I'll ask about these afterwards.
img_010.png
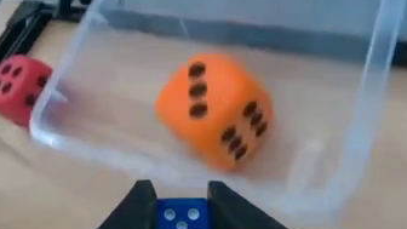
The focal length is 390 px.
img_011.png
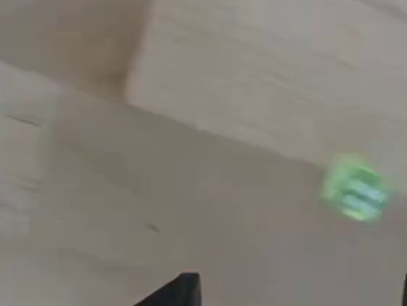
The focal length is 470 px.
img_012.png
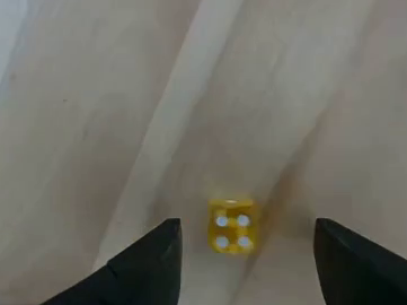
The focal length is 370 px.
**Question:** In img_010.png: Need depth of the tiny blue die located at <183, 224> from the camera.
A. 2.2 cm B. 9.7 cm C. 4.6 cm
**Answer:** B. 9.7 cm

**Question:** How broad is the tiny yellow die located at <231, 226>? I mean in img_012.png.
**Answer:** 1.5 cm

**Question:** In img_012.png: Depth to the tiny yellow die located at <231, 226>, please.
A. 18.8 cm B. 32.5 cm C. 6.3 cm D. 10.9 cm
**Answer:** D. 10.9 cm

